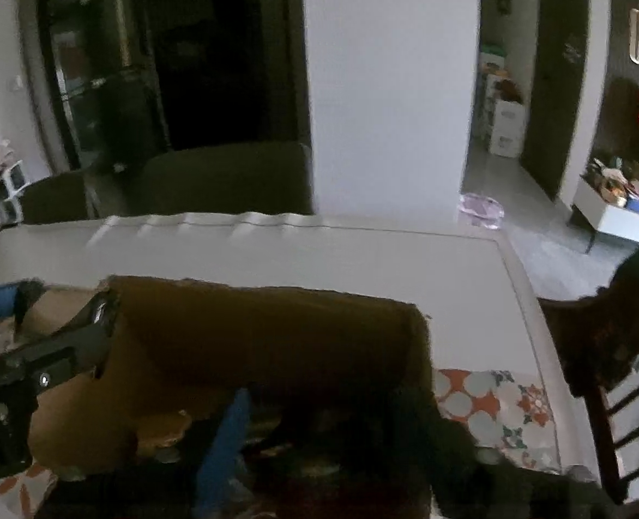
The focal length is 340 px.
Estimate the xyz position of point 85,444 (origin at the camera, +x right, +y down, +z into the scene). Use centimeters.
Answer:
(-17.7, 13.0, 17.7)

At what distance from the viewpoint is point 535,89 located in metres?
2.355

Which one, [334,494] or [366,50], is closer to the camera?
[334,494]

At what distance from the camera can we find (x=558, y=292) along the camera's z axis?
1.396 meters

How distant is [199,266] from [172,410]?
247 millimetres

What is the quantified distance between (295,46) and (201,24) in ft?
1.700

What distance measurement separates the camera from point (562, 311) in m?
0.415

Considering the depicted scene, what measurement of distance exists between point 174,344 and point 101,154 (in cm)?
183.0

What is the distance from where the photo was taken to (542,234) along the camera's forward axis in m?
1.832

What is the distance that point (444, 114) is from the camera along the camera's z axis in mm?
1107

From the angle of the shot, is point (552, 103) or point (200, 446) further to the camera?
point (552, 103)

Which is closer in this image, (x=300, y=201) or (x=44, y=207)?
(x=300, y=201)

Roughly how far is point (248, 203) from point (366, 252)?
256 millimetres

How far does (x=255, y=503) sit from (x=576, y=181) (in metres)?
2.582

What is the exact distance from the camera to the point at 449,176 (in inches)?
49.45

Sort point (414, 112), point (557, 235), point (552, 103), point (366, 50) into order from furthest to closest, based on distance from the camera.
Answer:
point (552, 103)
point (557, 235)
point (414, 112)
point (366, 50)

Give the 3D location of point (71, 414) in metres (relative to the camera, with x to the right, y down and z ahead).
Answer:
(-0.177, 0.102, 0.170)

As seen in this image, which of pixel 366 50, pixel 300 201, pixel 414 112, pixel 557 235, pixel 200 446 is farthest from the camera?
pixel 557 235

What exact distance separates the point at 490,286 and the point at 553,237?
1.892m

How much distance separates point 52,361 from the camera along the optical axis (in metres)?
0.091

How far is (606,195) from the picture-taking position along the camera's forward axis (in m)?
1.424

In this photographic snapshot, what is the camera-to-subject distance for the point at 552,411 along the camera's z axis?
0.257m

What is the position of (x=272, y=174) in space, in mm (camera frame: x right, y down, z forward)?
(-85, -157, 599)
